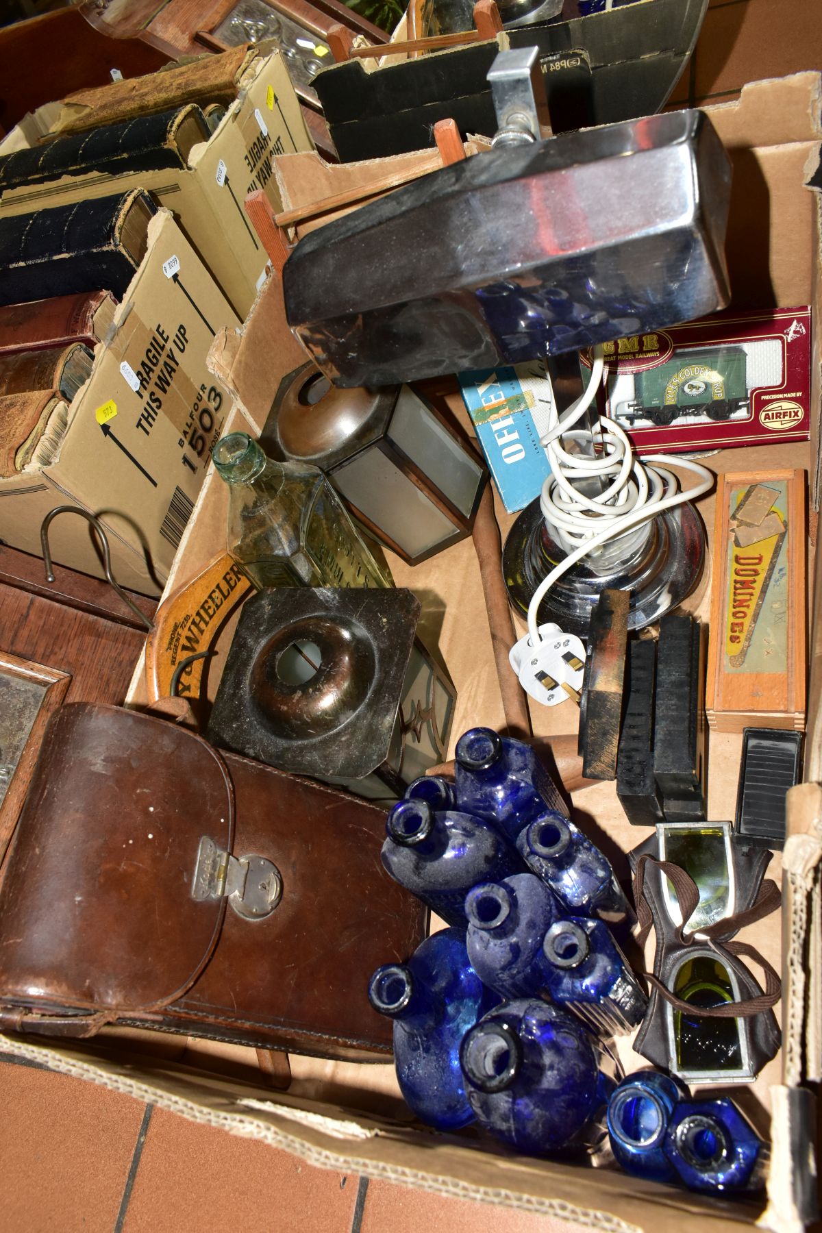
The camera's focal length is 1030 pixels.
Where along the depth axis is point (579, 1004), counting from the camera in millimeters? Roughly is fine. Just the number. 510
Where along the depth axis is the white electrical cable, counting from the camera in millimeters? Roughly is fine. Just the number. 642
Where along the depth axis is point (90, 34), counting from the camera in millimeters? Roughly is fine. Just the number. 1151
